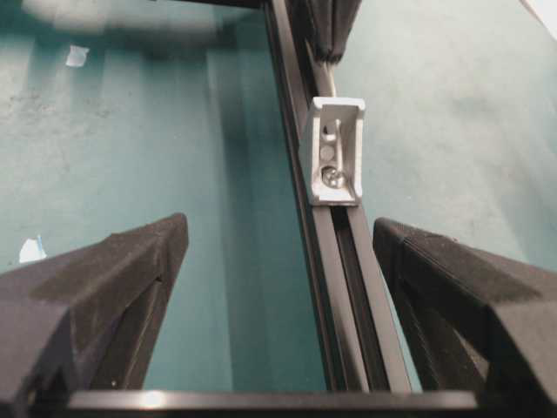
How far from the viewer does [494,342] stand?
97 millimetres

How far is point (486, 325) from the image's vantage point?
0.325ft

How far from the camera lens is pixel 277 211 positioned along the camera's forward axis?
24.1 cm

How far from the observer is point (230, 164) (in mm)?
256

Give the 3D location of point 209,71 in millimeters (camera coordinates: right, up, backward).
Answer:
(-33, 72, -299)

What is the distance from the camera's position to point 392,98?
1.019 ft

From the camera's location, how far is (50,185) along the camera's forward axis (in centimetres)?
23.2

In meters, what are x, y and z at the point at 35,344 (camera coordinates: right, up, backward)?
(-0.037, -0.022, -0.088)

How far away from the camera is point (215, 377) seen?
0.617 ft

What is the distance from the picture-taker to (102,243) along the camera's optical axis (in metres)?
0.127

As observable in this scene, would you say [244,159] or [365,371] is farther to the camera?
[244,159]

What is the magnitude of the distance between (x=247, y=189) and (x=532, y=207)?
140mm

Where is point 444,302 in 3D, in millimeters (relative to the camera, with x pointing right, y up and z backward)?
(37, -21, -118)

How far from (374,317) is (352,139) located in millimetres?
66

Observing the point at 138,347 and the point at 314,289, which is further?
the point at 314,289

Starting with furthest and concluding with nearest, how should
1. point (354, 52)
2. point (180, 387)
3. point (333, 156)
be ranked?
point (354, 52) → point (333, 156) → point (180, 387)

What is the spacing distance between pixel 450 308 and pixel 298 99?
141 mm

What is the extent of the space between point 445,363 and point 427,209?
13.9 cm

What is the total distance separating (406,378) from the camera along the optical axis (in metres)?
0.160

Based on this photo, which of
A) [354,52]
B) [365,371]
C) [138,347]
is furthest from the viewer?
[354,52]

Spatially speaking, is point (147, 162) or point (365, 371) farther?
point (147, 162)

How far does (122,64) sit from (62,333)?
229 mm
